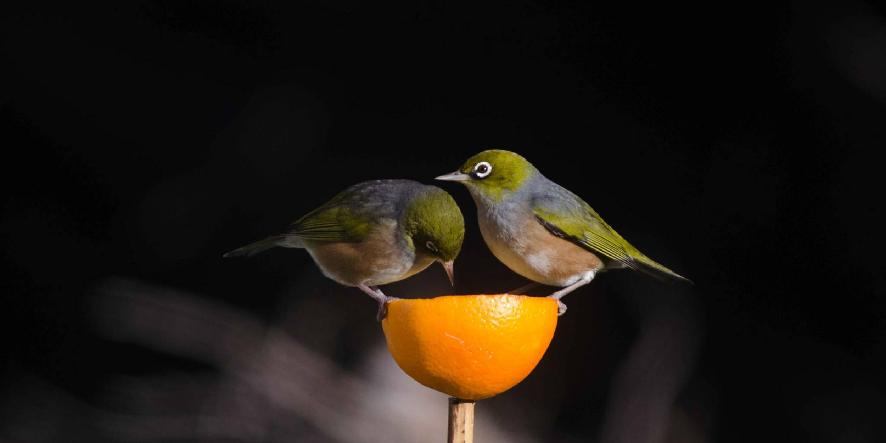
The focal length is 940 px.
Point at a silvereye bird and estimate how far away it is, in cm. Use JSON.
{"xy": [545, 226], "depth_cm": 42.1}
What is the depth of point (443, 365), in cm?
38.1
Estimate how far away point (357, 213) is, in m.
0.432
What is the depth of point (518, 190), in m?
0.418
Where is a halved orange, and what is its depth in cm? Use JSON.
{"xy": [470, 340], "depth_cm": 37.6}
